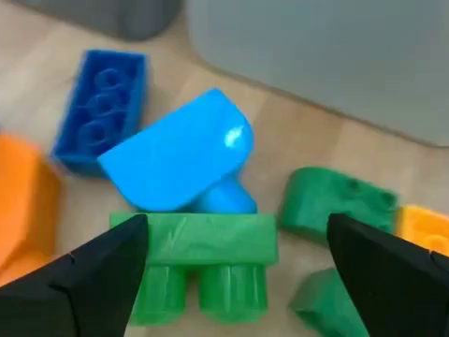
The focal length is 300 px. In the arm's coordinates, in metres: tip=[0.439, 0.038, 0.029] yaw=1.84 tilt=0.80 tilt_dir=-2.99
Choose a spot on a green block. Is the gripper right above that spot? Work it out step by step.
Green block: at (206, 257)
Spot straight below the gripper: (234, 226)
Error right in the image ≈ -0.010 m
Error up in the image ≈ -0.012 m
Image right, in the arm's axes = (cos(yaw), sin(yaw)) = (cos(1.84), sin(1.84)) = (-0.266, 0.964)
Image up, in the arm's axes = (-sin(yaw), cos(yaw)) = (-0.964, -0.266)
Move = error right × image right + error up × image up = -0.010 × (-0.266, 0.964) + (-0.012) × (-0.964, -0.266) = (0.014, -0.006) m
New position = tip + move = (0.439, 0.038) + (0.014, -0.006) = (0.453, 0.032) m
Distance to move = √(0.014² + (-0.006)²) = 0.015 m
Lined up (within 0.02 m)? 0.015 < 0.02, so yes
